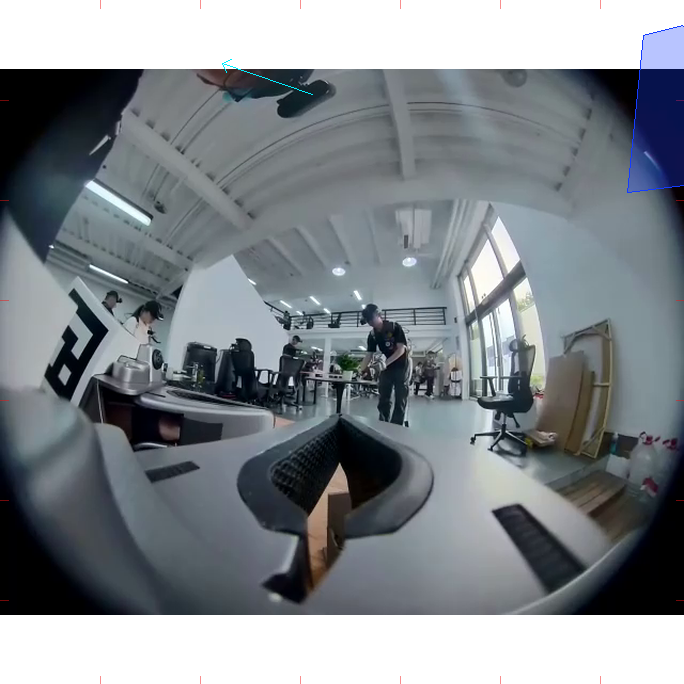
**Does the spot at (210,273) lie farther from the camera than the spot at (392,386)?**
Yes.

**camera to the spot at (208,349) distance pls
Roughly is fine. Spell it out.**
Two hundred forty-seven centimetres.

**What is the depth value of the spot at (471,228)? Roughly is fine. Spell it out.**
Two hundred eighty-eight centimetres.

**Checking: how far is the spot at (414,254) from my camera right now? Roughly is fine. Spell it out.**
Four hundred ninety-three centimetres.

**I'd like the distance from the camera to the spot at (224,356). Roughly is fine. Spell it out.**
Three hundred three centimetres.

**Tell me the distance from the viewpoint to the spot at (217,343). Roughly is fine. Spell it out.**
Two hundred ninety-five centimetres.

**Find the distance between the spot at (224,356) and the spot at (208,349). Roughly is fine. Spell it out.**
Fifty-nine centimetres.

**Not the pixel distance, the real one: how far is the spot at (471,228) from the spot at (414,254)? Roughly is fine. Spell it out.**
Two hundred sixteen centimetres.

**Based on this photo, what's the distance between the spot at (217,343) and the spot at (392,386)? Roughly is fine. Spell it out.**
Three hundred fifty centimetres.

